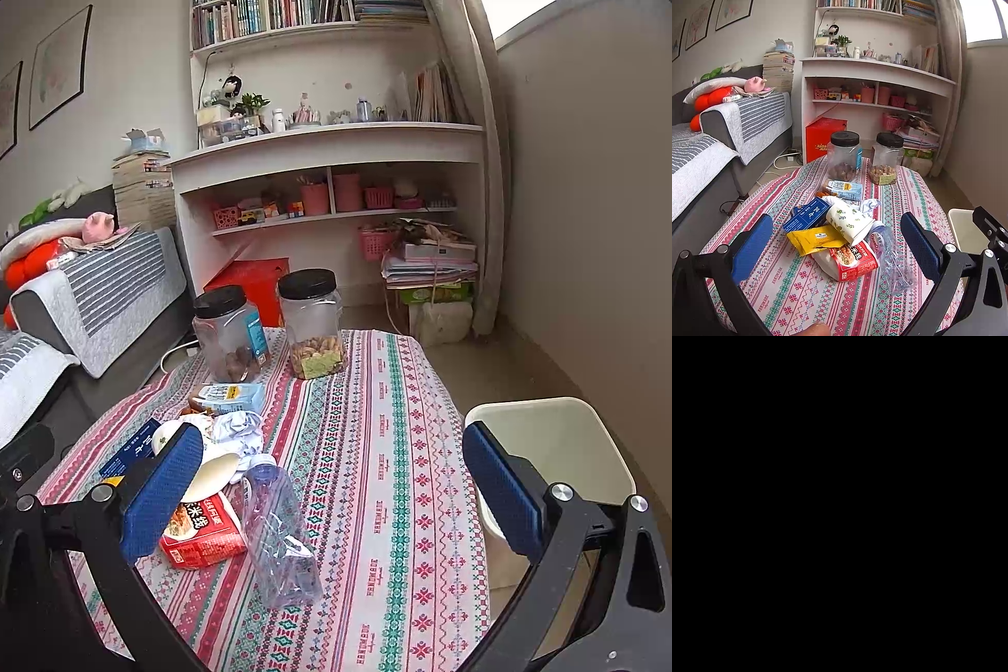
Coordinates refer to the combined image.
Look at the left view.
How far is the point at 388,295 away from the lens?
3.875 ft

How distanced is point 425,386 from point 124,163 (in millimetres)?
1310

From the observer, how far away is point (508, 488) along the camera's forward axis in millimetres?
71

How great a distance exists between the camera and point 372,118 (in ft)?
3.33

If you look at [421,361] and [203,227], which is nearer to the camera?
[421,361]

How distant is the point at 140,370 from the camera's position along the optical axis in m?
0.96

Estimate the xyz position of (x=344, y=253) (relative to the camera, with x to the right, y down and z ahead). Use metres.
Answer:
(0.038, -0.369, 1.383)

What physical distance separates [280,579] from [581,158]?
3.168 feet

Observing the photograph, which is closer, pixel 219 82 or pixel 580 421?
pixel 580 421

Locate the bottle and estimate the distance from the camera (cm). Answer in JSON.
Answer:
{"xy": [280, 532], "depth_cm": 26.2}

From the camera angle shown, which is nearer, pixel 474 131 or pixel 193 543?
pixel 193 543

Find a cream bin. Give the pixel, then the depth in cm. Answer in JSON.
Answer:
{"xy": [557, 444], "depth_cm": 41.7}

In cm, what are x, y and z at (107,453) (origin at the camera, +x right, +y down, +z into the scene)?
(-37.1, 19.0, 39.1)

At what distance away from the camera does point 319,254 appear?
1.38 m

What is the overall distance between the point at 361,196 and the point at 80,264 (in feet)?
3.32

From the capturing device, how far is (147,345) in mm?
1008

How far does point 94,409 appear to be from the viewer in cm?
70.6

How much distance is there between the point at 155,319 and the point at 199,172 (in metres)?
0.56

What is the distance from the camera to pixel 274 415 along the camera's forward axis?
472mm
